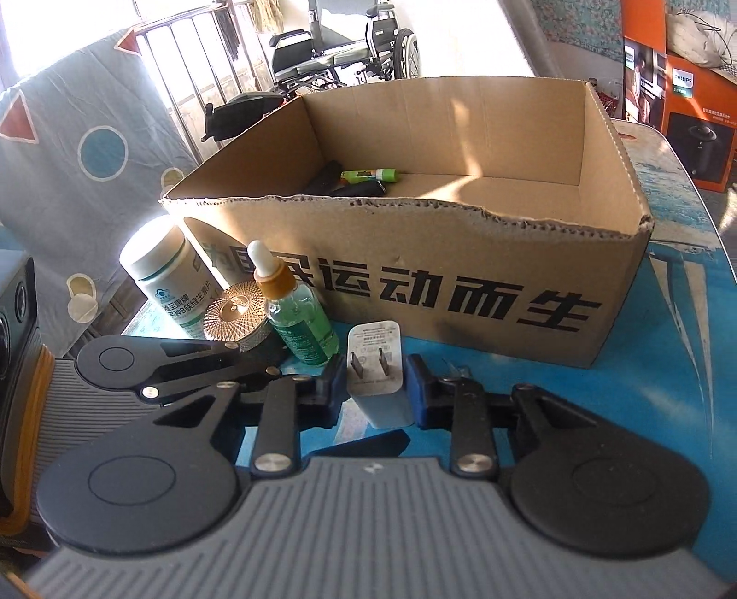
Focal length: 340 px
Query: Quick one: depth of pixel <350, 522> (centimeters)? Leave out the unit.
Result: 4.2
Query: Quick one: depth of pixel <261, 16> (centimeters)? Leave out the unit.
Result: 150.6
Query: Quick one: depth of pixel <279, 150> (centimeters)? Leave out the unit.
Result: 34.4
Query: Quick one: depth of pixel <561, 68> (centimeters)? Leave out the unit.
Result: 137.8
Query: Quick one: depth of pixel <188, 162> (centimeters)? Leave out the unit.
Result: 131.4
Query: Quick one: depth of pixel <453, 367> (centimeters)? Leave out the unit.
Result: 20.8
